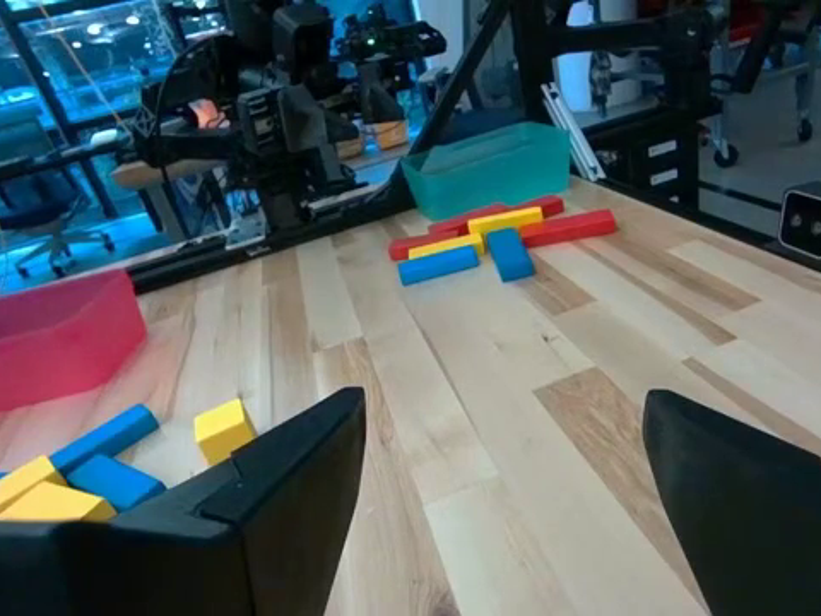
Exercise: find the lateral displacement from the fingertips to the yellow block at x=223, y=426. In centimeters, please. Just about 14.3 centimeters left.
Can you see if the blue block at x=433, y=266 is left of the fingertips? yes
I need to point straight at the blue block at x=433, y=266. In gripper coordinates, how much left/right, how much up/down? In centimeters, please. Move the gripper 2.8 centimeters left and 6.2 centimeters down.
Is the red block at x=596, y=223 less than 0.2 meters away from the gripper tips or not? no
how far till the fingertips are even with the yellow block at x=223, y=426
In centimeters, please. Close to 17.7 centimeters.
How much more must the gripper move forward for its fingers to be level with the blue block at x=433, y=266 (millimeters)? It's 340 millimeters.
